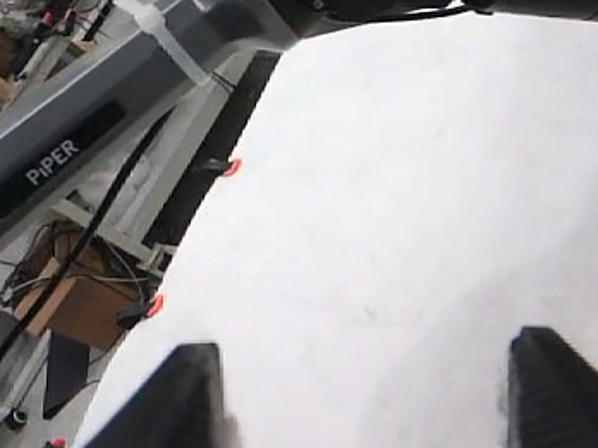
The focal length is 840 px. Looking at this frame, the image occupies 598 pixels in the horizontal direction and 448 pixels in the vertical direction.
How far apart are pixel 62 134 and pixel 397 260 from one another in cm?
29.5

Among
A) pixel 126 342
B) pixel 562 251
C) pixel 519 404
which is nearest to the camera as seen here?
pixel 519 404

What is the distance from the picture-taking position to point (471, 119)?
1.913 feet

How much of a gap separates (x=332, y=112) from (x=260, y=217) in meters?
0.112

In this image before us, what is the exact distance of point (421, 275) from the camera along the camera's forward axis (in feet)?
1.762

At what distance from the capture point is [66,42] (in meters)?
2.243

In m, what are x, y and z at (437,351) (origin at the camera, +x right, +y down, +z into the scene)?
(0.081, 0.074, 0.493)

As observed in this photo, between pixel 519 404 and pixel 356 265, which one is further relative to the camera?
pixel 356 265

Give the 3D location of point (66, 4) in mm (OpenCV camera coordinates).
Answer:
(-616, -584, 2232)

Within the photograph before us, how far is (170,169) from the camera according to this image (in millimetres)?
2478

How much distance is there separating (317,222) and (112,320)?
198.4 centimetres

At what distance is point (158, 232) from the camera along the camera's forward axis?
2.610 m

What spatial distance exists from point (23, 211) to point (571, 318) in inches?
10.66

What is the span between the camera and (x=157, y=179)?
245.9cm

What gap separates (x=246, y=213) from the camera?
759 mm

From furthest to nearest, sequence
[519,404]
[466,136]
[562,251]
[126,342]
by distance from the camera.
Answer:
[126,342], [466,136], [562,251], [519,404]

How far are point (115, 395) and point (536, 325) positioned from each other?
431 mm

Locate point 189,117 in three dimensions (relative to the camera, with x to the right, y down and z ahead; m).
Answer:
(-0.322, -0.315, 2.486)

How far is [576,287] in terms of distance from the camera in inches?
17.32

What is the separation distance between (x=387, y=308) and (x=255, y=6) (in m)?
0.296

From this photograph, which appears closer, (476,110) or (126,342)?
(476,110)

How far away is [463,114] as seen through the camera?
59.4 centimetres

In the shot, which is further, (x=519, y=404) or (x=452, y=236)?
(x=452, y=236)
